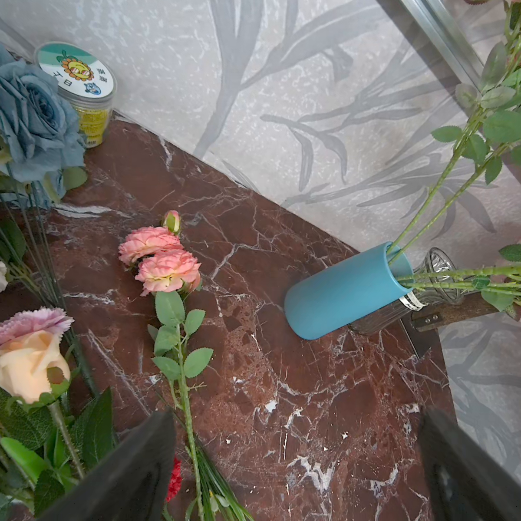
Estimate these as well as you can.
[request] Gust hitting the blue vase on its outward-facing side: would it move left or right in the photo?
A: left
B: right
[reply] A
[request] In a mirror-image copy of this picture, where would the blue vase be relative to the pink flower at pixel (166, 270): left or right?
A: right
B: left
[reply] B
